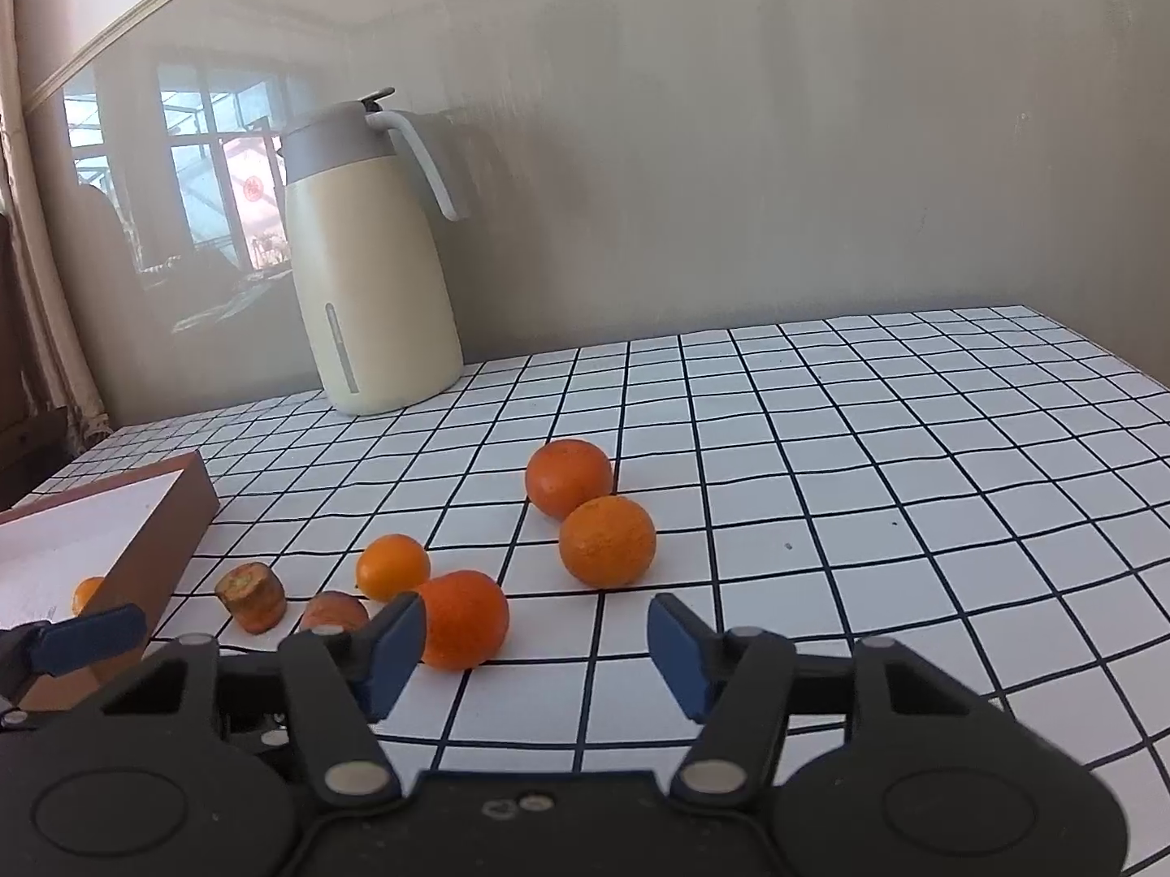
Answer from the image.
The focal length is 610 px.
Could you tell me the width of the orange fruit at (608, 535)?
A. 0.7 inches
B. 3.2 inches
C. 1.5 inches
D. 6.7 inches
C
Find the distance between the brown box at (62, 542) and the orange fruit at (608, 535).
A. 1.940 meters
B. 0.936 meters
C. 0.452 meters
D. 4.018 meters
C
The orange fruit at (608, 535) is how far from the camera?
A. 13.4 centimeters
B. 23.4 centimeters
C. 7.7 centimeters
B
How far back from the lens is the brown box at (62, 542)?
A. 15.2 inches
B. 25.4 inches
A
